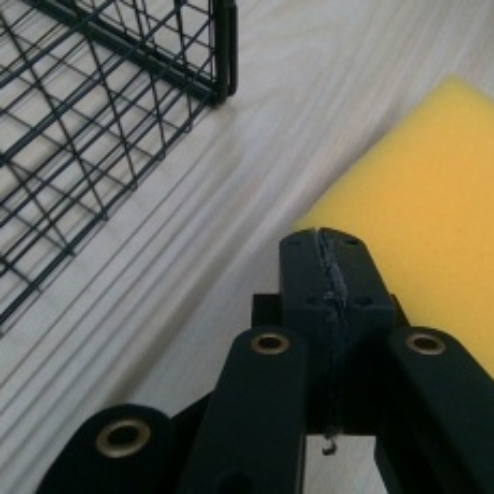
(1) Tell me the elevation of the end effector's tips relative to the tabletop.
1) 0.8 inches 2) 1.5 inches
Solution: 1
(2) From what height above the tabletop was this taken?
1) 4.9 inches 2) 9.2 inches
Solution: 1
